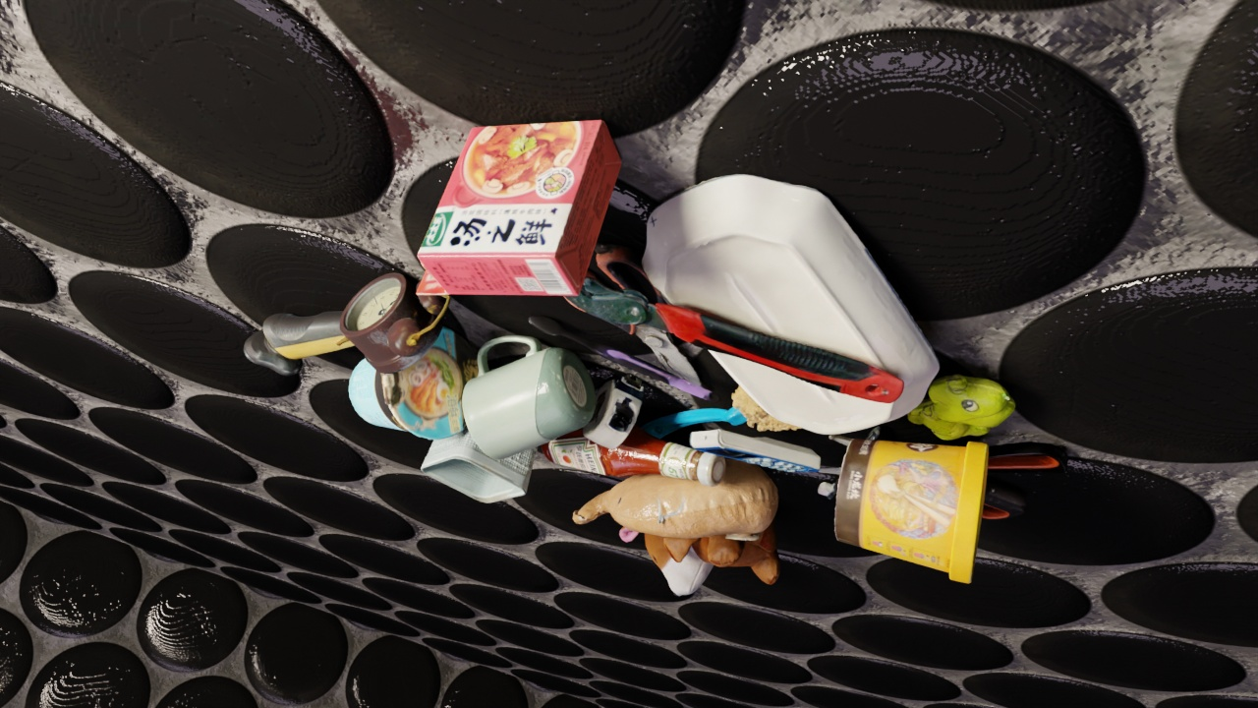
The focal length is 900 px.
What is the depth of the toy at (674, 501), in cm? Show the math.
Opposite edges: (576, 510), (776, 510)
Physical span parallel to the image plane ≈ 21.2 cm
Span in the image = 776 - 576 = 200 px
Depth = focal length * physical span / span in the image = 900 * 21.2 / 200 = 95.4 cm
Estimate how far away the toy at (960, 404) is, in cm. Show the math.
Opposite edges: (909, 412), (1013, 411)
Physical span parallel to the image plane ≈ 8.7 cm
Span in the image = sqrt((1013 - 909)^2 + (412 - 411)^2) = 104 px
Depth = focal length * physical span / span in the image = 900 * 8.7 / 104 = 75.3 cm
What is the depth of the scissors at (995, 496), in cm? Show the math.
Opposite edges: (831, 439), (1060, 452)
Physical span parallel to the image plane ≈ 21.6 cm
Span in the image = sqrt((1060 - 831)^2 + (452 - 439)^2) = 229 px
Depth = focal length * physical span / span in the image = 900 * 21.6 / 229 = 84.9 cm
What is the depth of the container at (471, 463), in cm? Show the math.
Opposite edges: (426, 454), (529, 481)
Physical span parallel to the image plane ≈ 11.2 cm
Span in the image = sqrt((529 - 426)^2 + (481 - 454)^2) = 106 px
Depth = focal length * physical span / span in the image = 900 * 11.2 / 106 = 95.1 cm
